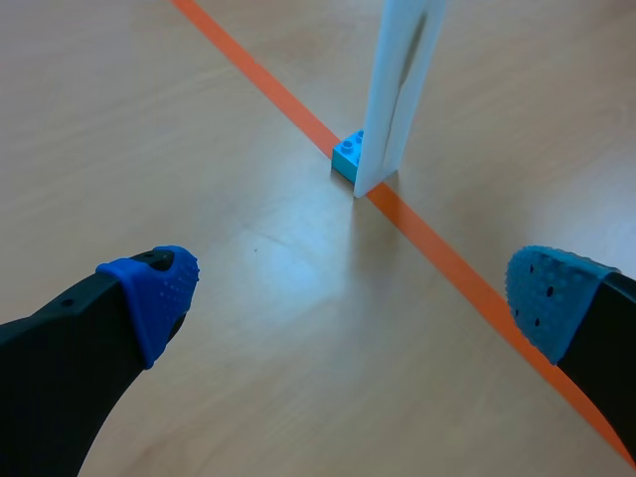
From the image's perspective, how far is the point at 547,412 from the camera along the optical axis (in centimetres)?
21.8

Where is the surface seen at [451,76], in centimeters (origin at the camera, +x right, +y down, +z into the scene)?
(11.4, -14.9, 34.0)

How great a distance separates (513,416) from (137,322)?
8.33 inches

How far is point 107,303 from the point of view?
0.259ft

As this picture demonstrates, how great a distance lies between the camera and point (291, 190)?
27.6cm

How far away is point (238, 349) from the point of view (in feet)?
0.74

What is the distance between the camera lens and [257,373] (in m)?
0.22

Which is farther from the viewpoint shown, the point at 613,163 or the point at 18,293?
the point at 613,163

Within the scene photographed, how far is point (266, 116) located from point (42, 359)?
0.27m

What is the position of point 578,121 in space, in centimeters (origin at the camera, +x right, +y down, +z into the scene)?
(21.6, -10.4, 32.4)

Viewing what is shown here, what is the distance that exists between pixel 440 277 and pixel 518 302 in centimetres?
15.3

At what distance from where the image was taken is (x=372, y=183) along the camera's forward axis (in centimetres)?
27.5

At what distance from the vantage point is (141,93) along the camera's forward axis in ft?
1.01

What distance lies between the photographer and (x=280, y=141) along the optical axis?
29.5 centimetres

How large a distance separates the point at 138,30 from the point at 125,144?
0.431 feet

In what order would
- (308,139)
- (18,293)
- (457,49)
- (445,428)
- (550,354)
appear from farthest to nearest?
(457,49), (308,139), (18,293), (445,428), (550,354)

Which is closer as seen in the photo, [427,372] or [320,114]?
[427,372]

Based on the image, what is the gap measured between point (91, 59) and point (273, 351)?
0.29 m

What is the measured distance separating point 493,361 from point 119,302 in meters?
0.21

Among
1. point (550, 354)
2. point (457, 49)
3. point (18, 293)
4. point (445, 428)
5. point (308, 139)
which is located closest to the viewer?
point (550, 354)

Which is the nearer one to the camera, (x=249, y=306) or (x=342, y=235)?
(x=249, y=306)

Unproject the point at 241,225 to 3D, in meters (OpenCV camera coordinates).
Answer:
(-0.053, -0.014, 0.261)

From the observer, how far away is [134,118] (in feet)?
0.97
